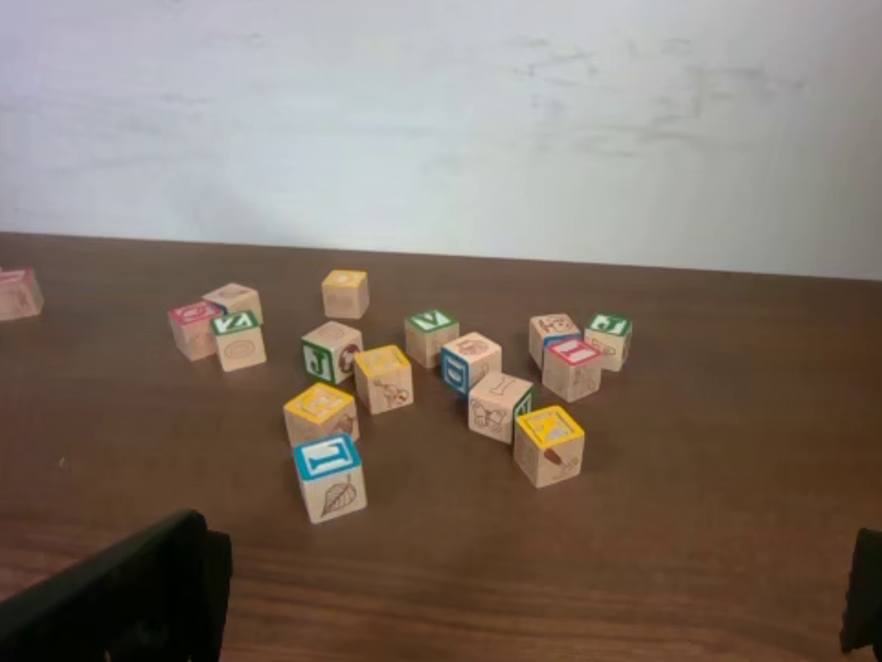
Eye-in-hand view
the green-faced cube @ 610,328 side relative to gripper (left/right)	Right
the green-faced cube @ 610,328 forward separation from fingertips along the gripper's axis	33.0 cm
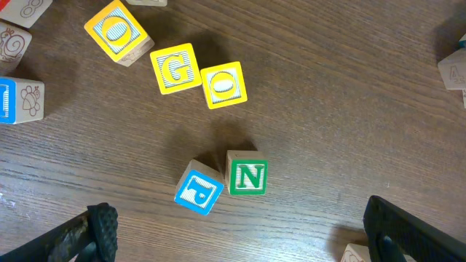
the plain cube @ 22,91 side relative to gripper (left/right)	Left
the plain cube @ 22,91 forward separation from fingertips along the gripper's axis	8.6 cm
